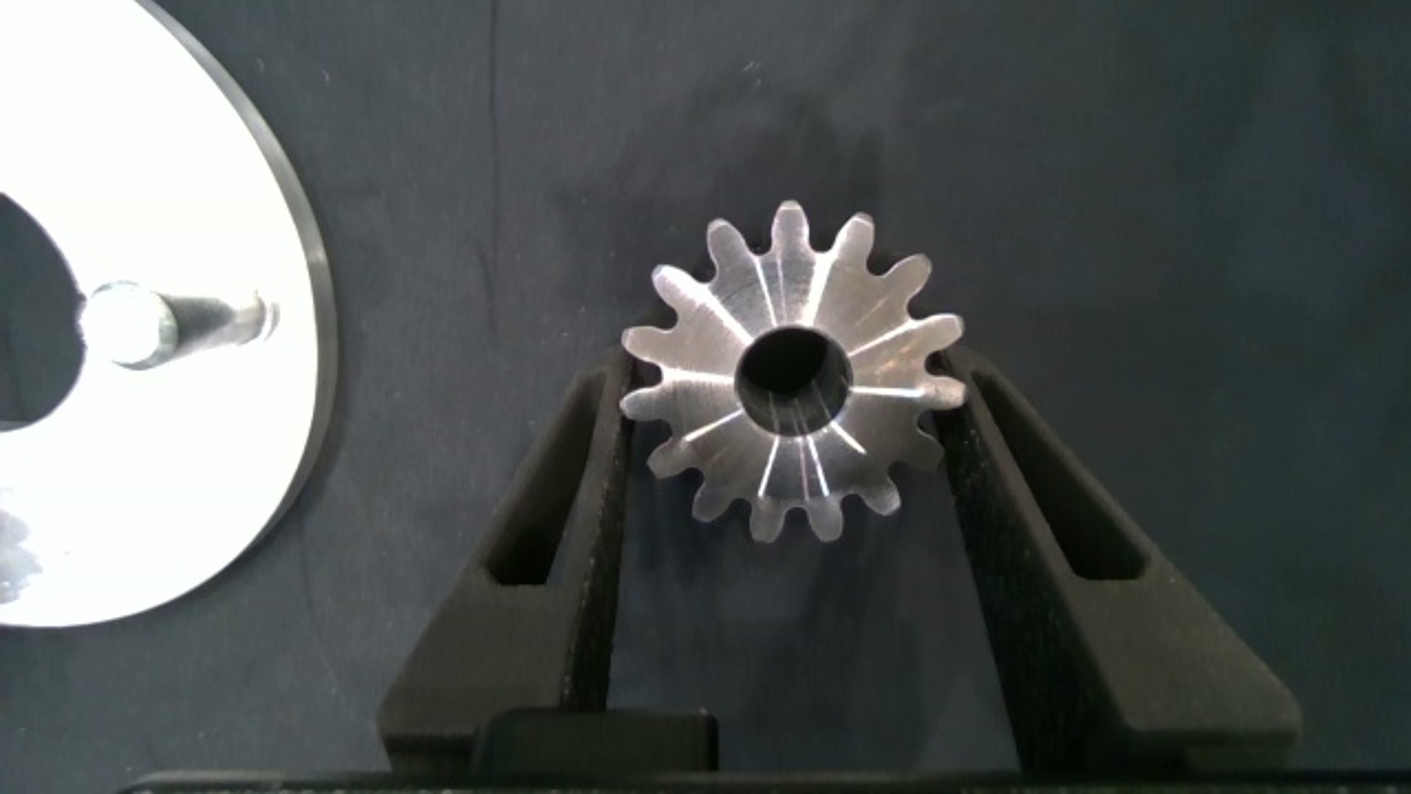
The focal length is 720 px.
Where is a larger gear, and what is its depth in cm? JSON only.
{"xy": [796, 393], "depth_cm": 12.6}
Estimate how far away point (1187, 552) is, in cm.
15.2
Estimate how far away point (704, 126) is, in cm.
13.2
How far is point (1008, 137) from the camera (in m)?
0.13
